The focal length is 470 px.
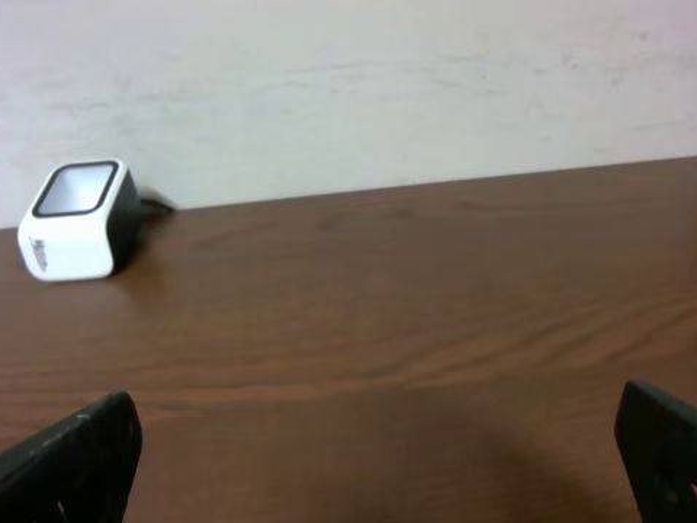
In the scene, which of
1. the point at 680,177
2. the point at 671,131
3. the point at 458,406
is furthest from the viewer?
the point at 671,131

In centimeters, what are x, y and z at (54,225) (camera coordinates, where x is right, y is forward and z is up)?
(-27.9, 45.7, 3.4)

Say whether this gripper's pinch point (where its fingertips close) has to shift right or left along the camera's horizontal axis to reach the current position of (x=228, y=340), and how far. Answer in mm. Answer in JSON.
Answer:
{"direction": "left", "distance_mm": 98}

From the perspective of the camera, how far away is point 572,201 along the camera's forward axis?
0.531 metres

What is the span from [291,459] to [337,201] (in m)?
0.365

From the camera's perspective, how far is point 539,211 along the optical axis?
51.7 cm

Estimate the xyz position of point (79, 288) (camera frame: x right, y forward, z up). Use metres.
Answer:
(-0.262, 0.468, -0.026)

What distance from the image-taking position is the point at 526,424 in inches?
11.07

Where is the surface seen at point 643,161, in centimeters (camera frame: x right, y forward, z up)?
(39.9, 61.4, 13.4)

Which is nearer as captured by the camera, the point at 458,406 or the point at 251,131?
the point at 458,406

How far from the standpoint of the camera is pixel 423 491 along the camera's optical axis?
0.252 m

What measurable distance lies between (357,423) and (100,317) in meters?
0.263

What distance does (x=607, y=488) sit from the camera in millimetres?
241

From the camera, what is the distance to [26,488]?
0.219 ft

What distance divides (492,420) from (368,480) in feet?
0.281

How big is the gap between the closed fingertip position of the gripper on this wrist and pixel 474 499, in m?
0.186

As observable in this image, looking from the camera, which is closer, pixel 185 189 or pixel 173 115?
pixel 173 115

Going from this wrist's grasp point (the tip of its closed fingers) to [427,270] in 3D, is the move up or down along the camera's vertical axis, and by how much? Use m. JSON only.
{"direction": "up", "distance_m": 0.026}

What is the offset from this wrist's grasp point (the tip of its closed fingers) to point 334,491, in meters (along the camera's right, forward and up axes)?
(-0.011, 0.163, -0.092)

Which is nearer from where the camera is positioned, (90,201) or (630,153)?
(90,201)

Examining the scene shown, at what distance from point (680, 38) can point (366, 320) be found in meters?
0.525

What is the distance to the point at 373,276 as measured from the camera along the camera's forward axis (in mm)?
436

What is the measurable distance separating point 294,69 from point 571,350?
0.417m

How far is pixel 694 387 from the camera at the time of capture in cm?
29.1

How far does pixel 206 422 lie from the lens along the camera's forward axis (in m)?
0.310

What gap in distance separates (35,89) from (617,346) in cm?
63.5

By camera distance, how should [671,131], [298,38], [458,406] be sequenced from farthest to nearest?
[671,131] → [298,38] → [458,406]
